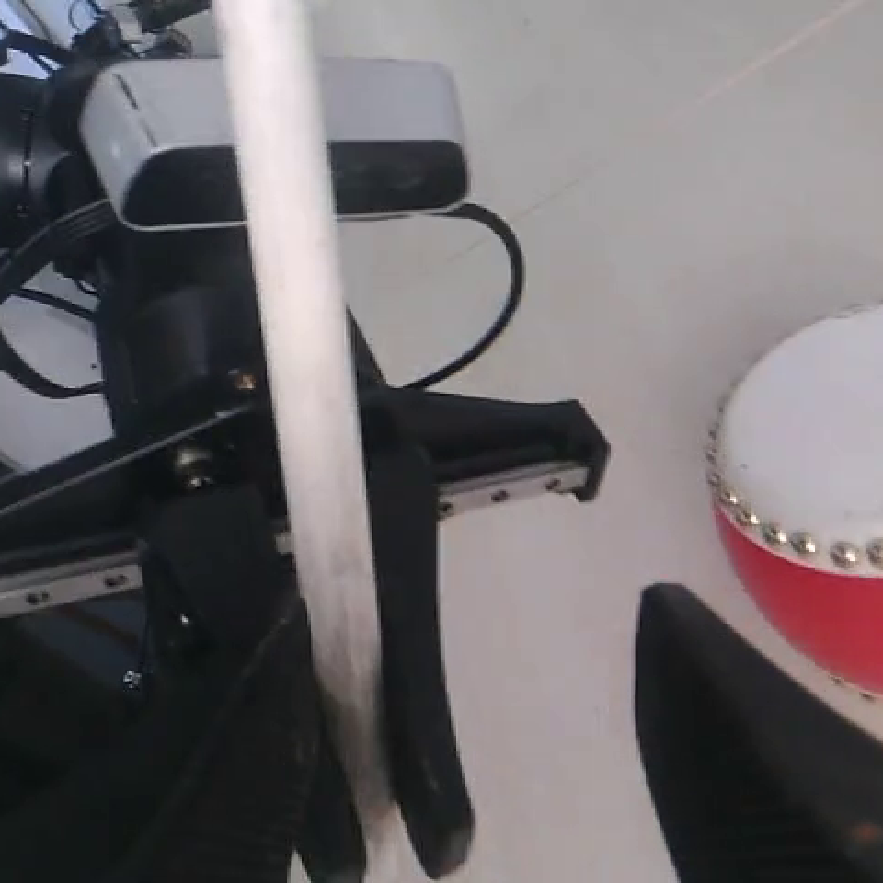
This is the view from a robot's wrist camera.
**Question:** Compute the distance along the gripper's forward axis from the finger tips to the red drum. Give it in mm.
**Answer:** 167 mm

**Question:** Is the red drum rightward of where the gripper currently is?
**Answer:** yes

